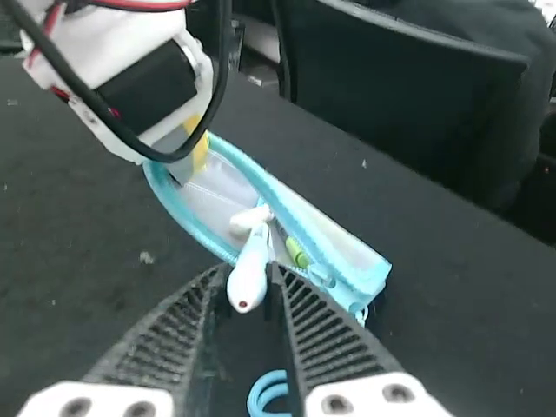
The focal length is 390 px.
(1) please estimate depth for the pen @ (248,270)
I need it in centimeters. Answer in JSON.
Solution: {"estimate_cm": 12.7}
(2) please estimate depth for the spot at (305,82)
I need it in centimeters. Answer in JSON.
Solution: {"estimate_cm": 72.7}
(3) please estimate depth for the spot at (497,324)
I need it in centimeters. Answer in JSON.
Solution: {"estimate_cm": 31.3}
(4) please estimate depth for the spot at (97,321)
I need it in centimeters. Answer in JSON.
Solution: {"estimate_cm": 25.6}
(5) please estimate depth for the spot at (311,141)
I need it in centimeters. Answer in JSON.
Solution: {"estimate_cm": 47.7}
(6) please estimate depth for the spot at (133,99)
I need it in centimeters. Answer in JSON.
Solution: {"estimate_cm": 13.7}
